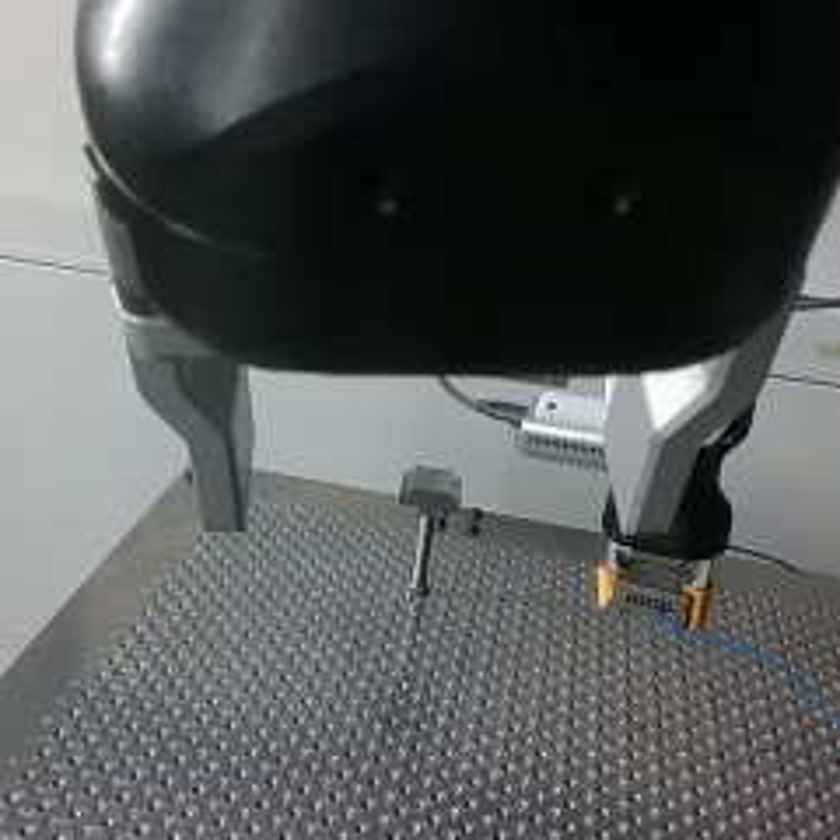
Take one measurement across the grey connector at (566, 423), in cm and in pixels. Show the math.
Actual span: about 3.6 cm
Edges: (559, 459), (572, 394)
Span in the image = sqrt((572 - 559)^2 + (459 - 394)^2) = 66 px
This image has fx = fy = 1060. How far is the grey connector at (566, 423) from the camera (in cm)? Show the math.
Depth = focal length * actual span / span in the image = 1060 * 3.6 / 66 = 57.8 cm
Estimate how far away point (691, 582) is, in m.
0.65
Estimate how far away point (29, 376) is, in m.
1.58
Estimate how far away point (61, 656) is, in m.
0.74
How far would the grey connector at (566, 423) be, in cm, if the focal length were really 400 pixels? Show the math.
Depth = focal length * actual span / span in the image = 400 * 3.6 / 66 = 21.8 cm
